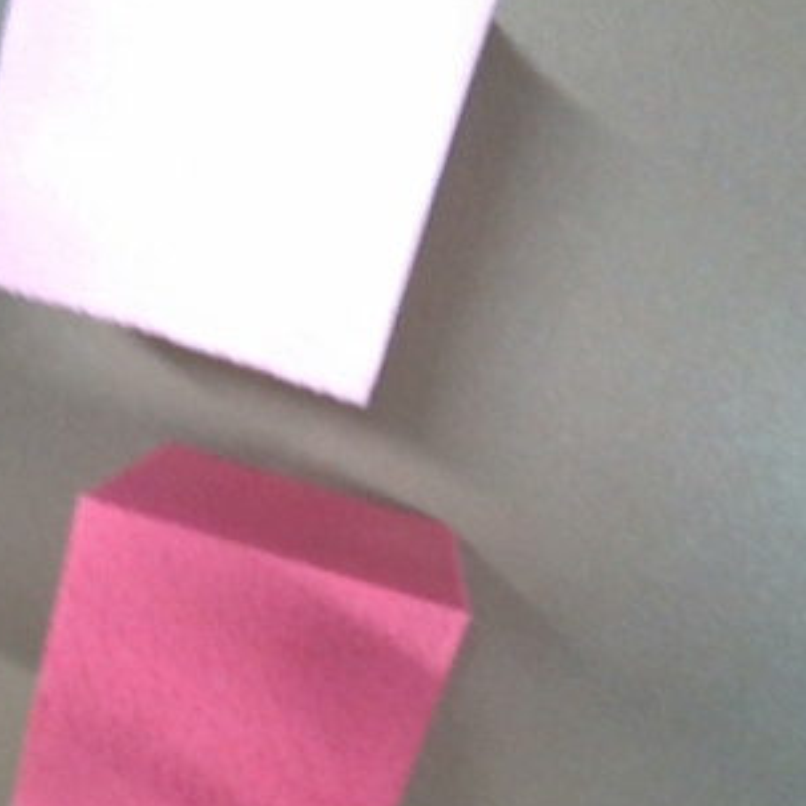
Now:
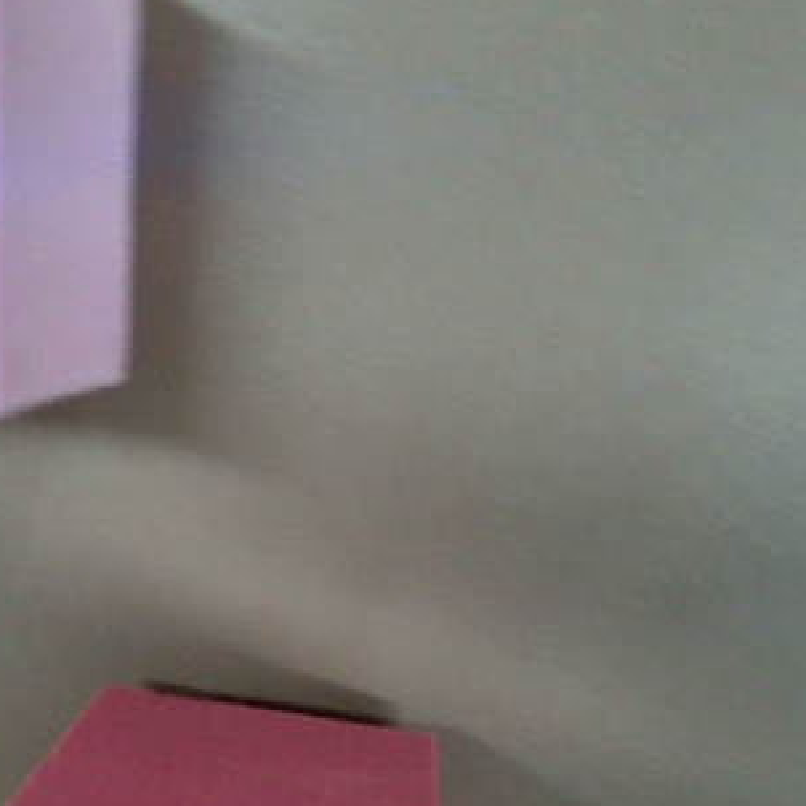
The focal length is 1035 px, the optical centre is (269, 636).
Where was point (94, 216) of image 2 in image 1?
[418, 233]
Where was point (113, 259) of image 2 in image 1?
[407, 269]
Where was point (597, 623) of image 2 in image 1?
[731, 668]
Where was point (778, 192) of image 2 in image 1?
out of view
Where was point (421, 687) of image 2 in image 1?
[564, 695]
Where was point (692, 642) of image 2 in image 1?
out of view
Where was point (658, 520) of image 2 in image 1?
out of view
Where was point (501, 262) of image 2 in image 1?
[735, 344]
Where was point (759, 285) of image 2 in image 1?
out of view
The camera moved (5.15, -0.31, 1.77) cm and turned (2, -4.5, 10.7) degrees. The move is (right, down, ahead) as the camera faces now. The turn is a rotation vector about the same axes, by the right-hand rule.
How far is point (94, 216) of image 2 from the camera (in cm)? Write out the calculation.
Match in image 1: (418, 233)
Lens distortion: small
With the camera's turn undone = (418, 233) rotated by (-2, 4.5, -10.7) degrees = (425, 241)
Parallax in x = 425 - 94 = 331 px
Pixels from centre = 425 - 269 = 156 px
Depth = (focal length × move right - pixels from centre × move ahead) / parallax = (1035 × 5.15 - 156 × 1.77) / 331 = (5330.25 - 276.12) / 331 = 5054.13 / 331 = 15.3 cm
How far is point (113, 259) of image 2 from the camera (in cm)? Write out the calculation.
Match in image 1: (407, 269)
Lens distortion: small
With the camera's turn undone = (407, 269) rotated by (-2, 4.5, -10.7) degrees = (421, 279)
Parallax in x = 421 - 113 = 308 px
Pixels from centre = 421 - 269 = 152 px
Depth = (focal length × move right - pixels from centre × move ahead) / parallax = (1035 × 5.15 - 152 × 1.77) / 308 = (5330.25 - 269.04) / 308 = 5061.21 / 308 = 16.4 cm
